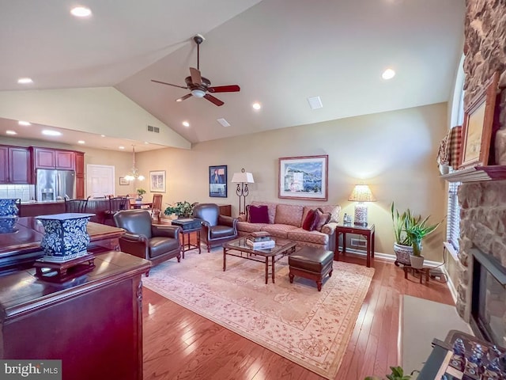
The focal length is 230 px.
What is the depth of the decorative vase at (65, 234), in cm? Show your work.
Edges: (37, 216), (93, 216)
Real span ≈ 27.0 cm
Span in the image = 93 - 37 = 56 px
Distance = focal length · real span / span in the image = 230 · 27.0 / 56 = 110.9 cm
